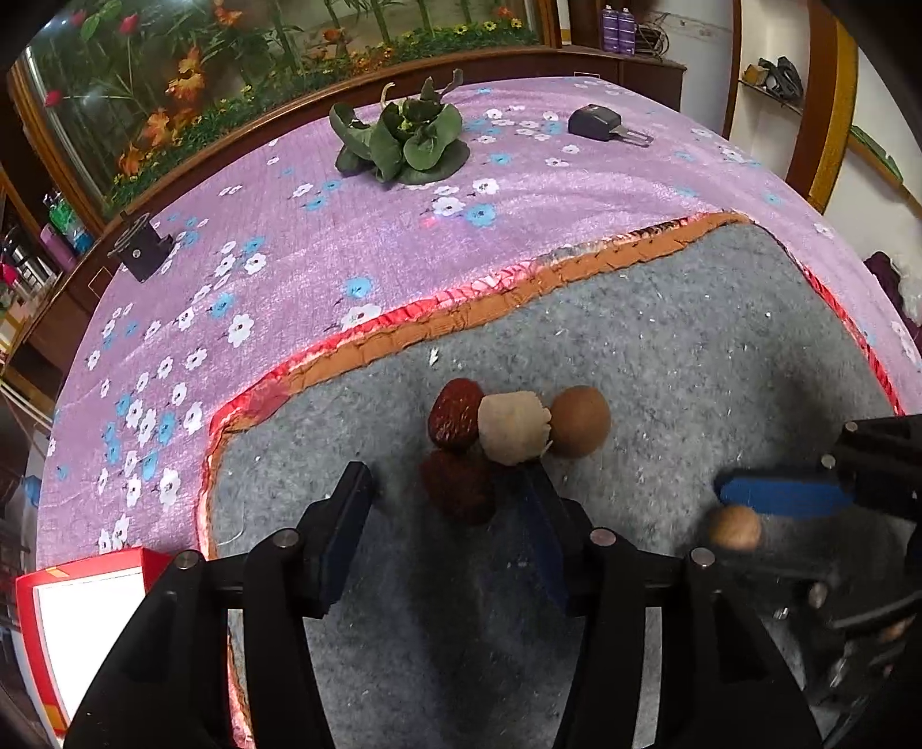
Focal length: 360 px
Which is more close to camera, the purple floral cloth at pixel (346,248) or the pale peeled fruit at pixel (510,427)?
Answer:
the pale peeled fruit
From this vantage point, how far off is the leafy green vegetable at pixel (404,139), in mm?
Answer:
About 254 mm from the camera.
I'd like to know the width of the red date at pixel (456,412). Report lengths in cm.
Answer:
Best guess: 1.7 cm.
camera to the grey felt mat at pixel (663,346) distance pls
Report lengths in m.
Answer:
It's about 0.139 m away.
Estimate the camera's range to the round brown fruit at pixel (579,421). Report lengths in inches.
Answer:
4.3 in, roughly.
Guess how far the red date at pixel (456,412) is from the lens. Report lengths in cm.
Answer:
12.5 cm.
